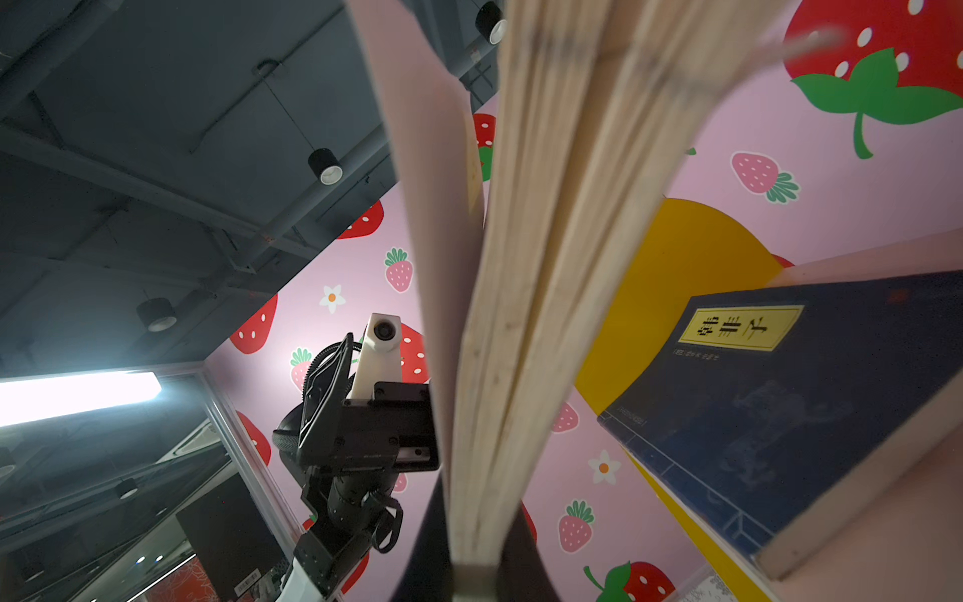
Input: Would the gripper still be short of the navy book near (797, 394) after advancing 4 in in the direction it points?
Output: No
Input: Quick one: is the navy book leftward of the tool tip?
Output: No
